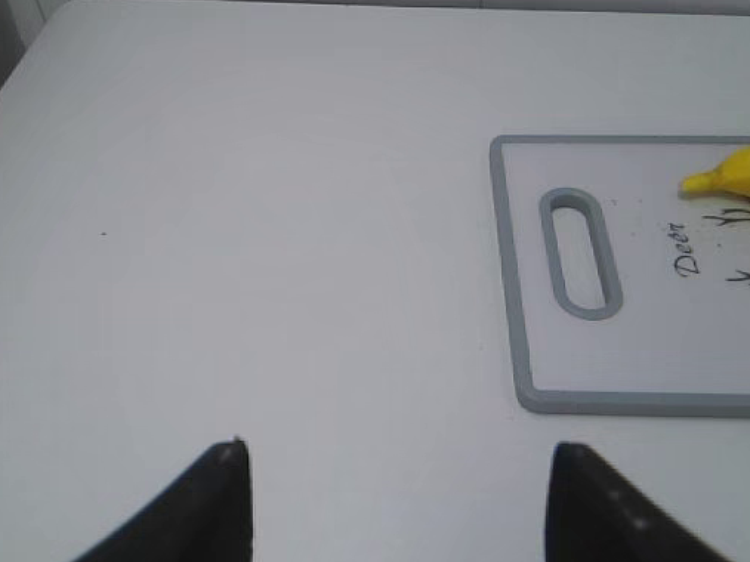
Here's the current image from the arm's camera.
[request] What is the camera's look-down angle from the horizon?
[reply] 48 deg
